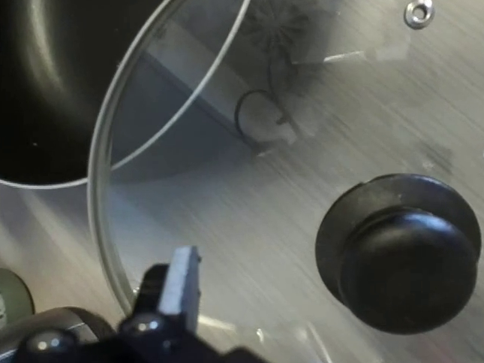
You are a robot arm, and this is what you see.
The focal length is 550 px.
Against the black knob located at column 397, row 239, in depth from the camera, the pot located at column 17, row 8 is farther.
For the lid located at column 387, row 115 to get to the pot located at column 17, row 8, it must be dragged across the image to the left.
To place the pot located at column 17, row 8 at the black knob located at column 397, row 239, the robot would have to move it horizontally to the right in the image.
